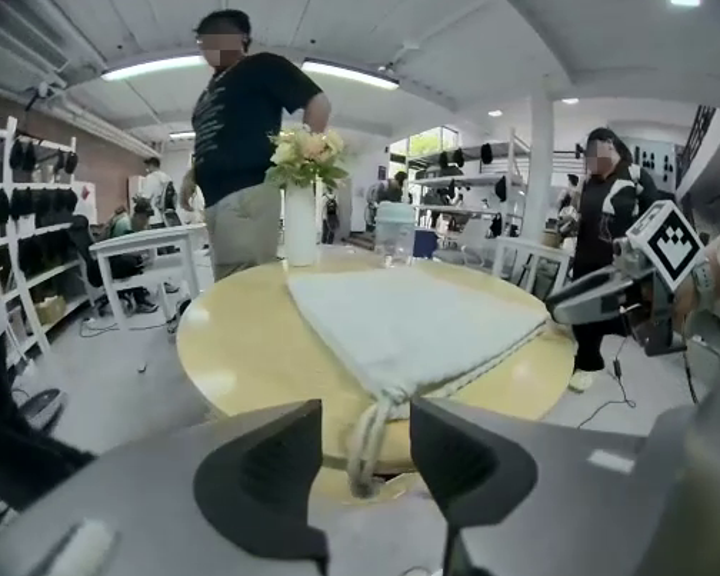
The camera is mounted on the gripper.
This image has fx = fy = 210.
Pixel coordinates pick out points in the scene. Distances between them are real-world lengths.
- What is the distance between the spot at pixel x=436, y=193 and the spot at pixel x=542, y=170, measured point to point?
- approximately 173.5 cm
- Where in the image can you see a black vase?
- I'd need a view that shows the black vase, and this one doesn't.
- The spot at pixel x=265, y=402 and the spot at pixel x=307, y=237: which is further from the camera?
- the spot at pixel x=307, y=237
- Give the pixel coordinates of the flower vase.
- x=299, y=213
